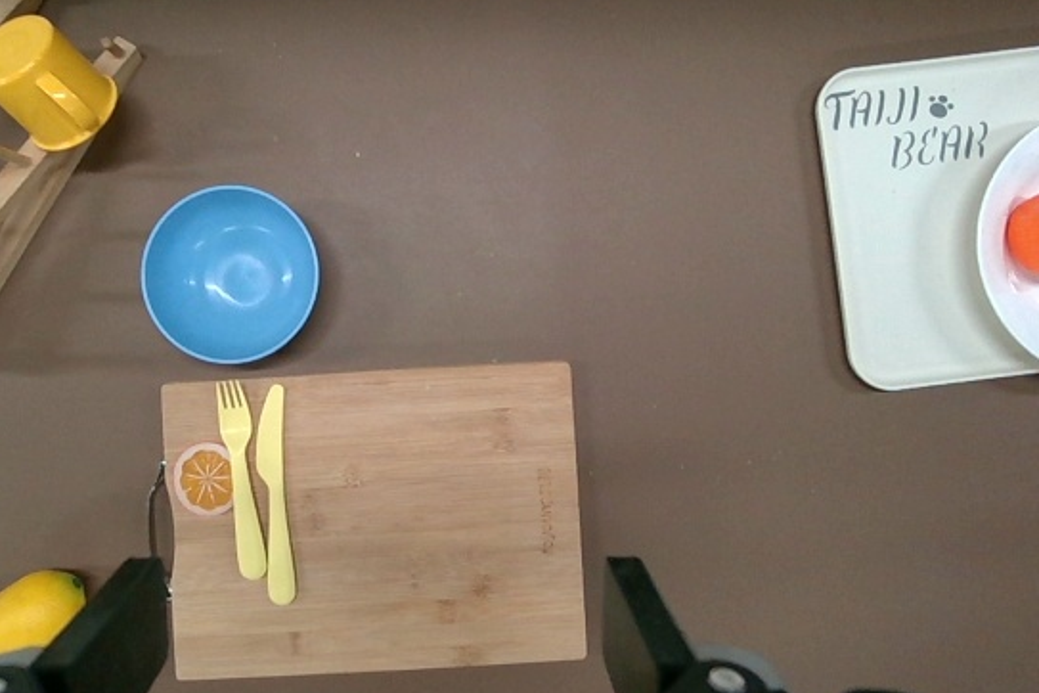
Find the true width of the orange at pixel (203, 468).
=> 4.7 cm
